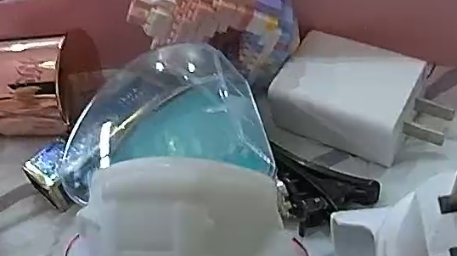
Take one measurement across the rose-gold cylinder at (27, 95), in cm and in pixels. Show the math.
True size ≈ 4.1 cm
Endpoints: (26, 39), (28, 136)
Size in pixels = √((28 - 26)² + (136 - 39)²) = 97 px
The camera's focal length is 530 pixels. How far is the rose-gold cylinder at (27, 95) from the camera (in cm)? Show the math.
Depth = focal length · true size / size in pixels = 530 · 4.1 / 97 = 22.4 cm
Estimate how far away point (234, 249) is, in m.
0.089
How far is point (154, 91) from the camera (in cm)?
17.7
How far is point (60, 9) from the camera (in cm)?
22.8
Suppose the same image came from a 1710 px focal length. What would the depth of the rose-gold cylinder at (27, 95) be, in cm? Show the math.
Depth = focal length · true size / size in pixels = 1710 · 4.1 / 97 = 72.3 cm
